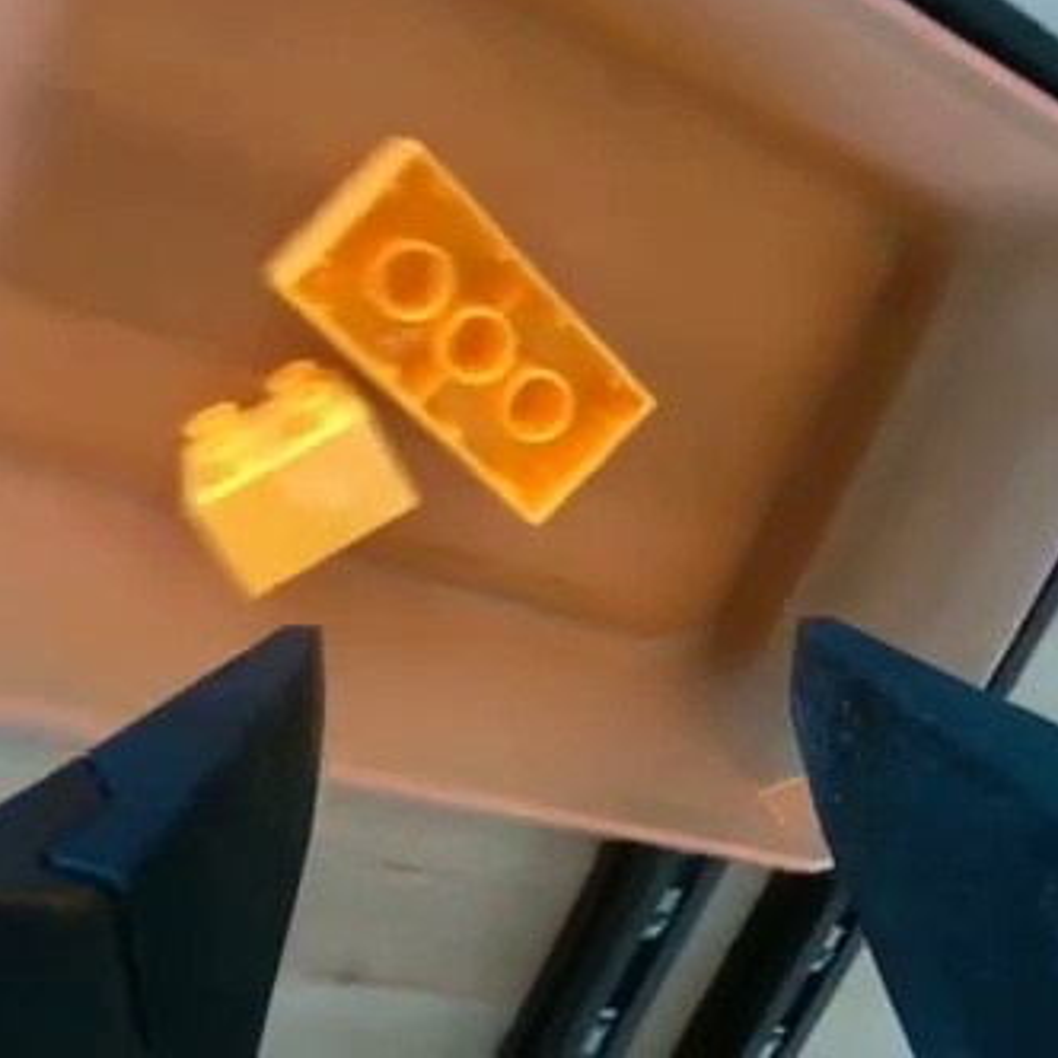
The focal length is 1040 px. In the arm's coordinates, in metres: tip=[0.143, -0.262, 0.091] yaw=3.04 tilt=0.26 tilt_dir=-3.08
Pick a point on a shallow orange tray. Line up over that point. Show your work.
Shallow orange tray: pixel (963, 199)
Going straight down, the gripper lands at: (392, 419)
Error right in the picture ≈ 0.108 m
Error up in the picture ≈ 0.043 m
Picture right, in the arm's axes = (cos(yaw), sin(yaw)) = (cos(3.04), sin(3.04)) = (-0.995, 0.101)
Picture up, in the arm's axes = (-sin(yaw), cos(yaw)) = (-0.101, -0.995)
Move = error right × picture right + error up × picture up = 0.108 × (-0.995, 0.101) + 0.043 × (-0.101, -0.995) = (-0.112, -0.032) m
Goal = tip + move = (0.143, -0.262) + (-0.112, -0.032) = (0.031, -0.294) m
Length of the move = √((-0.112)² + (-0.032)²) = 0.116 m
Lined up before moving (within 0.02 m)? 0.116 ≥ 0.02, so no
